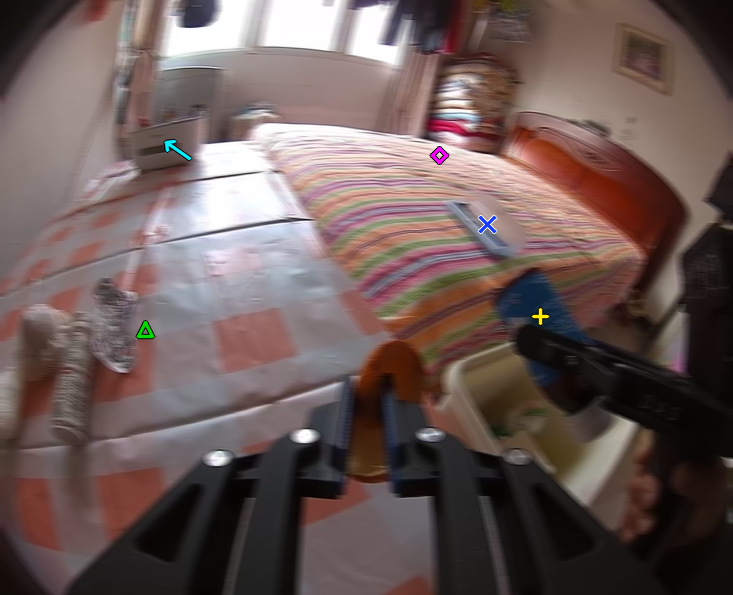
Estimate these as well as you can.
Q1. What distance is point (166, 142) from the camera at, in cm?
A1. Estimated at 44 cm.

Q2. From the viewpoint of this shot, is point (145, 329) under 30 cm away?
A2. Yep.

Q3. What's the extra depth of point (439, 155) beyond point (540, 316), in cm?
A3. Around 90 cm deeper.

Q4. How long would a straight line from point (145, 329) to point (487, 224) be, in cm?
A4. Somewhere around 49 cm.

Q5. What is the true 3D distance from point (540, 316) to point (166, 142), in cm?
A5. I get 75 cm.

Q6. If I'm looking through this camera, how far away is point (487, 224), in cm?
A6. Estimated at 43 cm.

